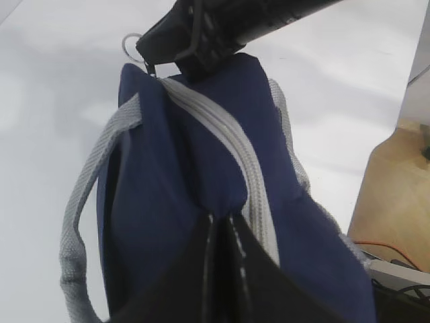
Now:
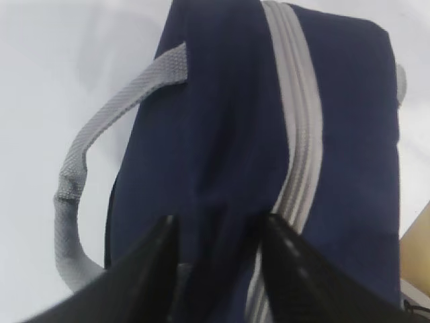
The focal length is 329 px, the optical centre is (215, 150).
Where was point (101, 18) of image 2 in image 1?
[49, 142]
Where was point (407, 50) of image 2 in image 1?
[293, 82]
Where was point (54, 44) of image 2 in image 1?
[16, 175]
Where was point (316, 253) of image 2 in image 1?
on the gripper
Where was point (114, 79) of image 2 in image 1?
[71, 184]
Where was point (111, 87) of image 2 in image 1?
[70, 192]
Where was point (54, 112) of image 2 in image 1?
[28, 228]
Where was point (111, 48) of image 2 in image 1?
[62, 162]
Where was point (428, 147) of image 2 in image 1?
[339, 147]
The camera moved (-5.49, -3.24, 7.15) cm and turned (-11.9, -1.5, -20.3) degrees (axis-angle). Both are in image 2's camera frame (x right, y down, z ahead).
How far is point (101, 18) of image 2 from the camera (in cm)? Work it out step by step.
Same point in image 1: (49, 142)
Lens distortion: small
Without the rotation = (49, 142) rotated by (11.9, 1.5, 20.3) degrees = (78, 16)
Shift in x = 78 − 101 = -23 px
Pixels from centre = 78 − 215 = -137 px
Depth = (focal length × move right − pixels from centre × move ahead) ÷ shift = (329 × (-5.49) − (-137) × 7.15) ÷ (-23) = (-1806.21 − (-979.55)) ÷ (-23) = -826.66 ÷ (-23) = 35.9 cm
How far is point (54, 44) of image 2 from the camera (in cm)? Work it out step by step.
Same point in image 1: (16, 175)
Lens distortion: small
Without the rotation = (16, 175) rotated by (11.9, 1.5, 20.3) degrees = (38, 38)
Shift in x = 38 − 54 = -16 px
Pixels from centre = 38 − 215 = -177 px
Depth = (focal length × move right − pixels from centre × move ahead) ÷ shift = (329 × (-5.49) − (-177) × 7.15) ÷ (-16) = (-1806.21 − (-1265.55)) ÷ (-16) = -540.66 ÷ (-16) = 33.8 cm
